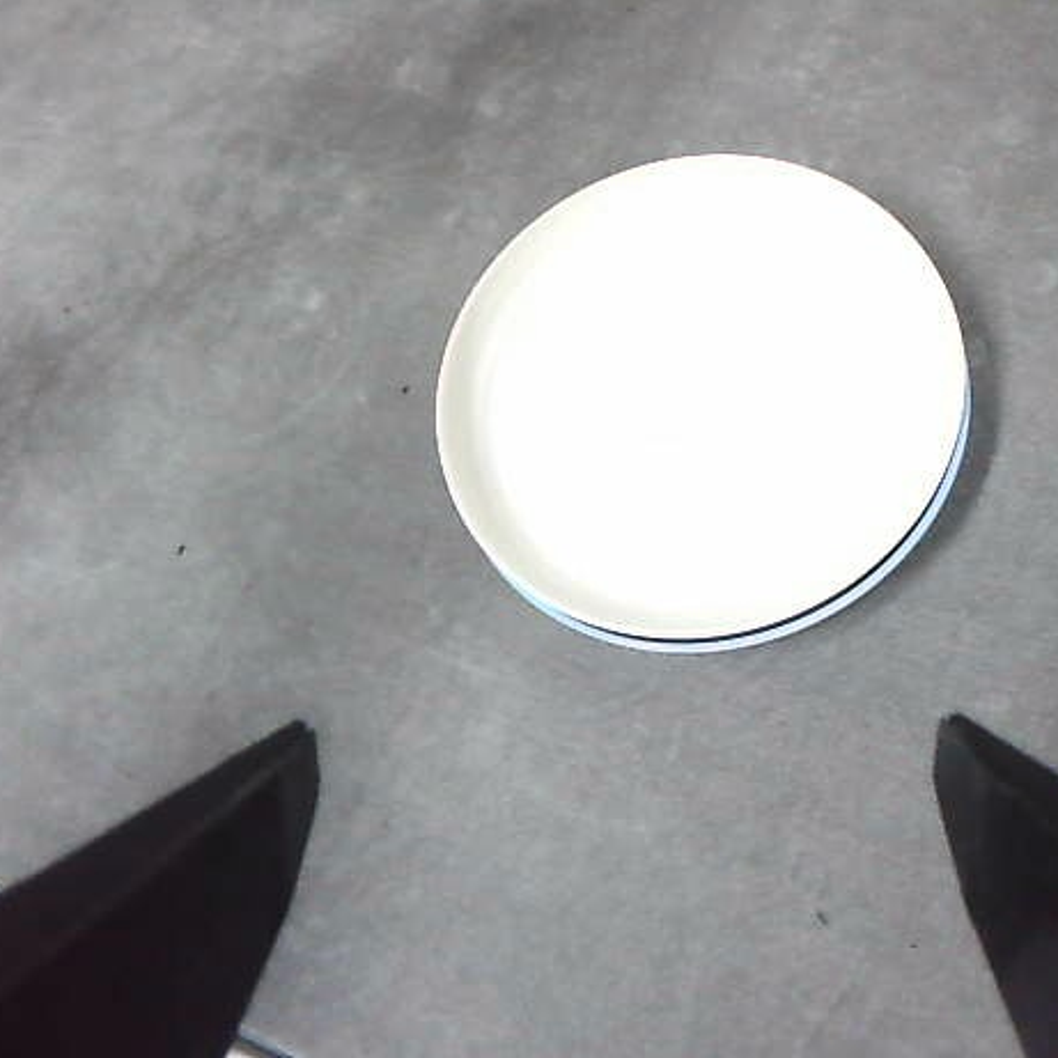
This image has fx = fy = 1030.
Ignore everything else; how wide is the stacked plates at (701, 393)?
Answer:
approximately 208 millimetres
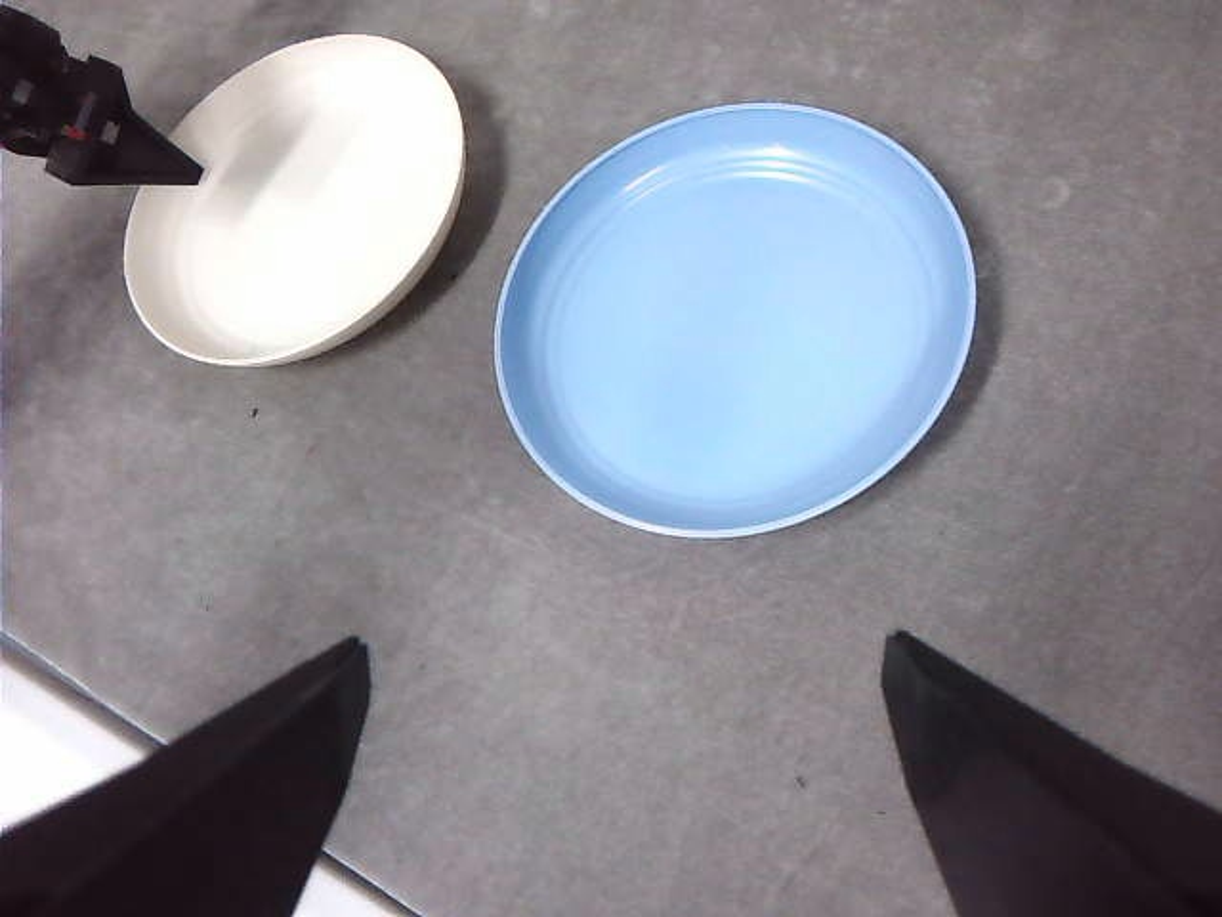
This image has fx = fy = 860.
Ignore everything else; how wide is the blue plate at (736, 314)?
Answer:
approximately 199 millimetres
